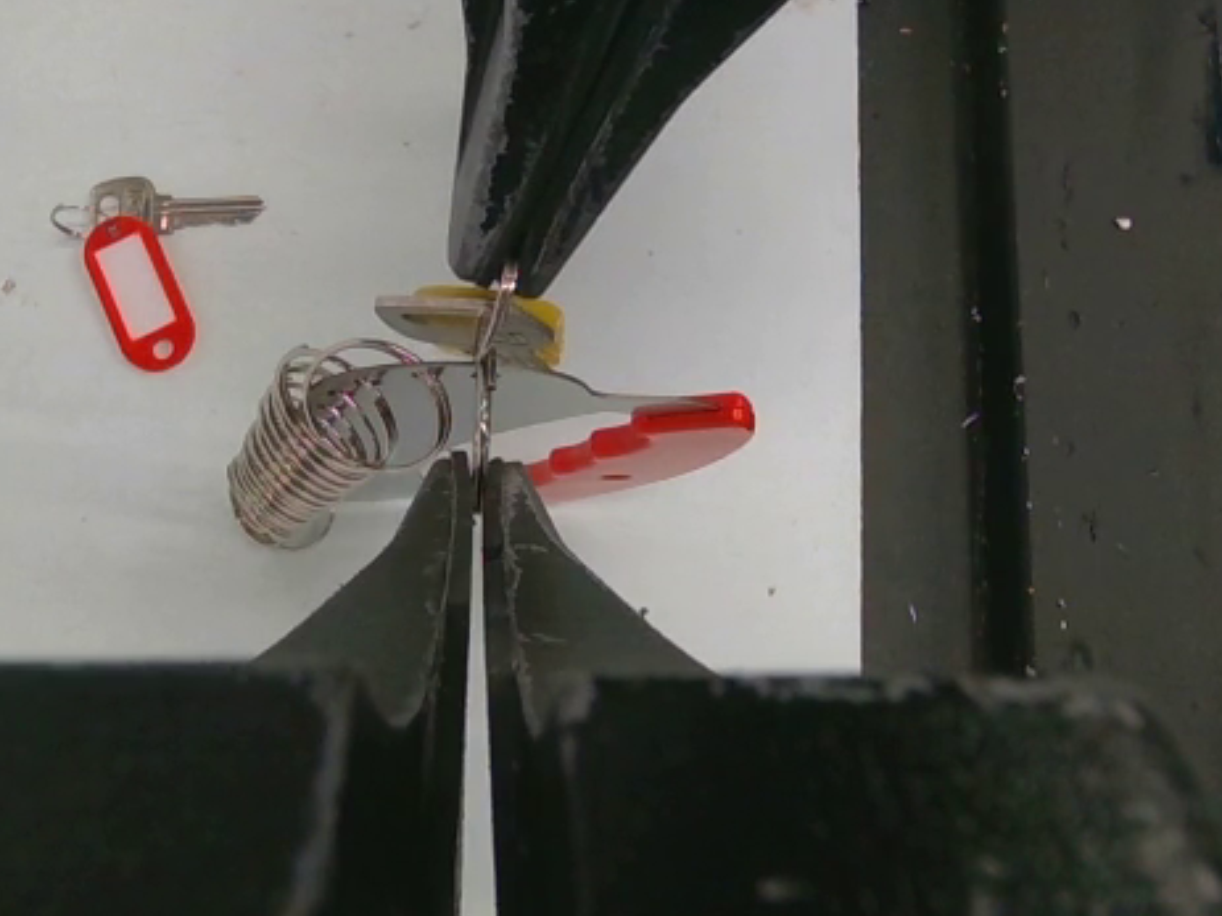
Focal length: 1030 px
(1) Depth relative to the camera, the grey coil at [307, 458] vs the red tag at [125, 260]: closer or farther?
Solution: closer
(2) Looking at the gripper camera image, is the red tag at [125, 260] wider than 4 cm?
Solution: no
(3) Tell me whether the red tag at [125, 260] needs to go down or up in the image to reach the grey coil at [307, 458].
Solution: down
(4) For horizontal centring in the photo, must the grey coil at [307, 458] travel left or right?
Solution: right
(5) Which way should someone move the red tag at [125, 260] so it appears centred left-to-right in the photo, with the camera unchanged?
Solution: right
